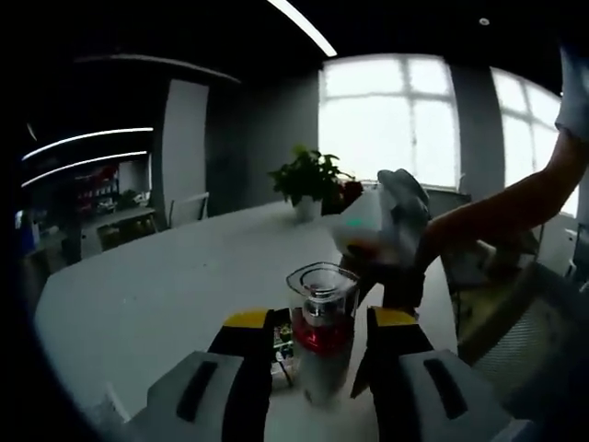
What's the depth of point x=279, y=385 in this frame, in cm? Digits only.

16.7

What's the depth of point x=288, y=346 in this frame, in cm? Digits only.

23.0

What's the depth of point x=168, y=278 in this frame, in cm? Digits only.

37.9

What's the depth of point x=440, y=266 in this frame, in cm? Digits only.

44.1

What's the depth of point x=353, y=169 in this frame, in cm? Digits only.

225.8

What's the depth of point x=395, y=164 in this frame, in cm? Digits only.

204.2

